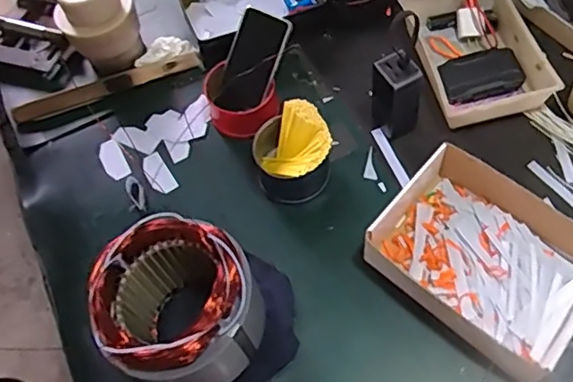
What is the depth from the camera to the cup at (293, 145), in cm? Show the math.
Opposite edges: (295, 98), (294, 204)
True size across the view: about 14.3 cm
Size in the image = sqrt((295 - 294)^2 + (204 - 98)^2) = 106 px
Focal length: about 580 px
Depth = focal length * true size / size in the image = 580 * 14.3 / 106 = 78.2 cm
